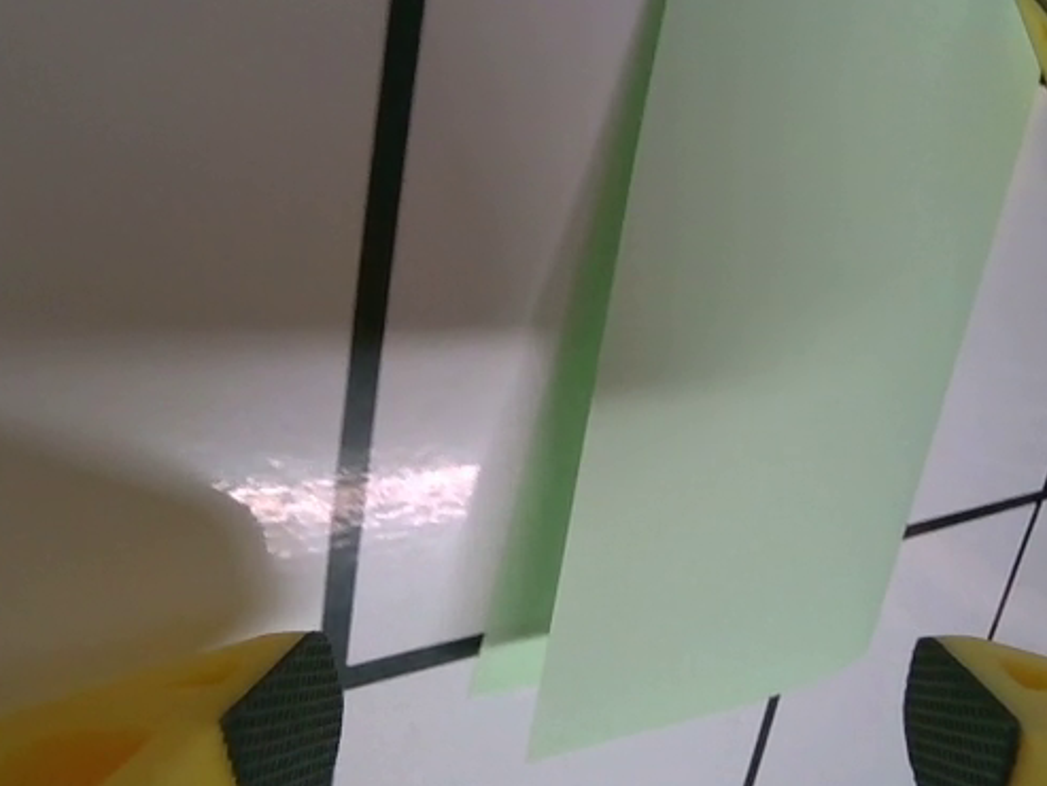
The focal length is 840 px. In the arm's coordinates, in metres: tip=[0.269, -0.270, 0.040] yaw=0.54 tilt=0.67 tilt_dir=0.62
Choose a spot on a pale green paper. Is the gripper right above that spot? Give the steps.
Pale green paper: pixel (837, 100)
Going straight down, the gripper lands at: (480, 540)
Error right in the image ≈ 0.065 m
Error up in the image ≈ 0.054 m
Image right, in the arm's axes = (cos(yaw), sin(yaw)) = (cos(0.54), sin(0.54)) = (0.858, 0.514)
Image up, in the arm's axes = (-sin(yaw), cos(yaw)) = (-0.514, 0.858)
Move = error right × image right + error up × image up = 0.065 × (0.858, 0.514) + 0.054 × (-0.514, 0.858) = (0.028, 0.080) m
New position = tip + move = (0.269, -0.270) + (0.028, 0.080) = (0.297, -0.190) m
Length of the move = √(0.028² + 0.080²) = 0.085 m
Lined up (within 0.02 m)? 0.085 ≥ 0.02, so no
